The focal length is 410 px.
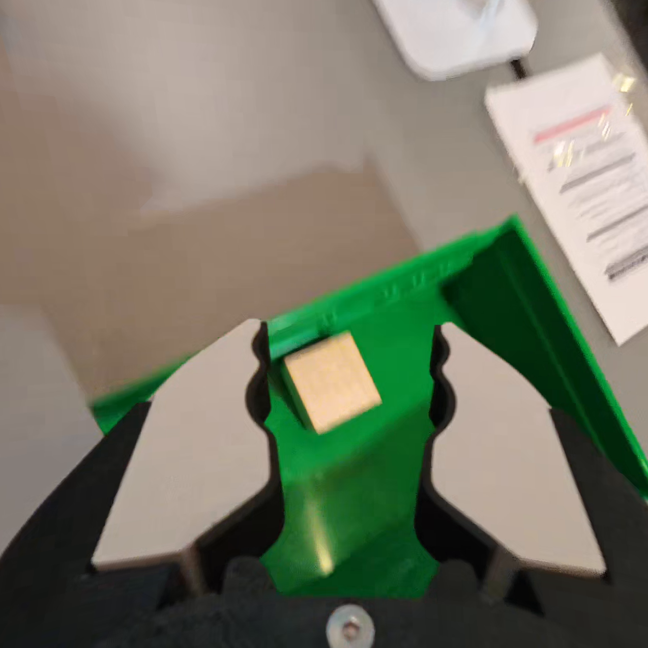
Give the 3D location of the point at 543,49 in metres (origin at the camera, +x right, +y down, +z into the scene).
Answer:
(0.243, -0.299, 0.453)

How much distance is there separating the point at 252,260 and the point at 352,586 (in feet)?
0.862

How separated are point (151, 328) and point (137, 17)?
26.1cm

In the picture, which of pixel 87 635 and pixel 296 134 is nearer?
pixel 87 635

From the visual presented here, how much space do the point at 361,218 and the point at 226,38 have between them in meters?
0.193

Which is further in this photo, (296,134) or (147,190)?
(296,134)

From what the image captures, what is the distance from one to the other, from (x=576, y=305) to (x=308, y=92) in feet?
1.062

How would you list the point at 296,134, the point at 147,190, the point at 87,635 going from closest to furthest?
1. the point at 87,635
2. the point at 147,190
3. the point at 296,134

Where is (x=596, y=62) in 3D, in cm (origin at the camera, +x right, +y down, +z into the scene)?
(31.1, -29.5, 46.3)

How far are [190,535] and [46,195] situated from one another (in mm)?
339

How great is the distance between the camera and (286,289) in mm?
341

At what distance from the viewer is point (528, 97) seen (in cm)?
43.2

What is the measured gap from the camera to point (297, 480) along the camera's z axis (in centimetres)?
30.6

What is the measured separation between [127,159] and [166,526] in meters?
0.340

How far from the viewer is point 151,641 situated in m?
0.049

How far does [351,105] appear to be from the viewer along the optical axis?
390 mm

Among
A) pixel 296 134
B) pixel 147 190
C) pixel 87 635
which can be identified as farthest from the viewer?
pixel 296 134

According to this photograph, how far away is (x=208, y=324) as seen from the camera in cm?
32.3

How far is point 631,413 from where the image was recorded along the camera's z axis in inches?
14.80

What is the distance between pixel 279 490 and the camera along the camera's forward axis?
7.3 centimetres

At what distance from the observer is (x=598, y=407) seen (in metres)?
0.266

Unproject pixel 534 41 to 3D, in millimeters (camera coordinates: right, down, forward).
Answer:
(229, -303, 447)
